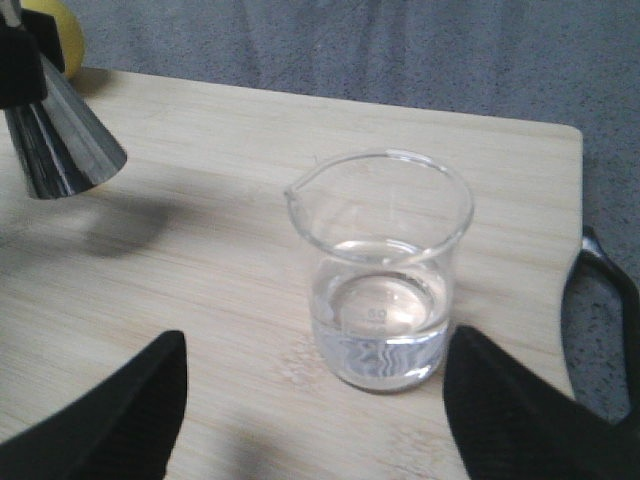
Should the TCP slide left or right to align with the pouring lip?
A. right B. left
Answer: A.
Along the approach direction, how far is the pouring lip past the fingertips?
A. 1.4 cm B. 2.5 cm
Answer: A.
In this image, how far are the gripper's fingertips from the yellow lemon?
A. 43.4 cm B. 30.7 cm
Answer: B.
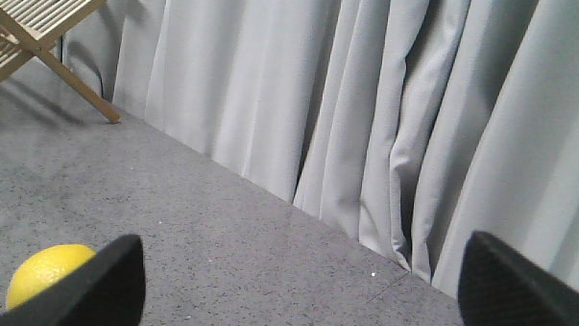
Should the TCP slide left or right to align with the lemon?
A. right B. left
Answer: B.
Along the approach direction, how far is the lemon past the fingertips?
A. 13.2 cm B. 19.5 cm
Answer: B.
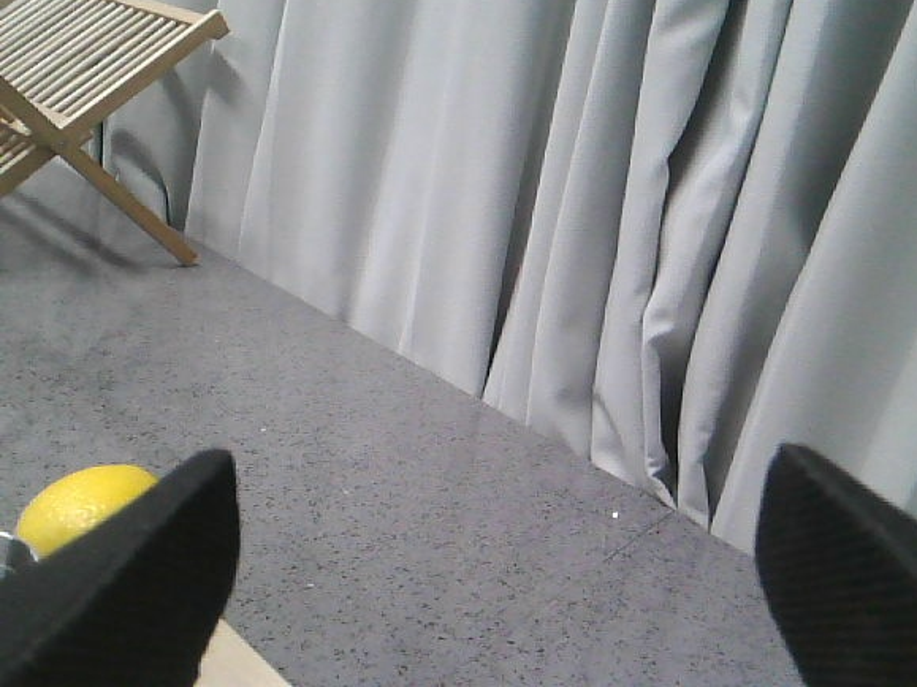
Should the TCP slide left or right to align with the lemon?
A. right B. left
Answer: B.
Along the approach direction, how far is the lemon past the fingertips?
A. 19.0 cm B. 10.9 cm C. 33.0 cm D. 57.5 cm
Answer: A.
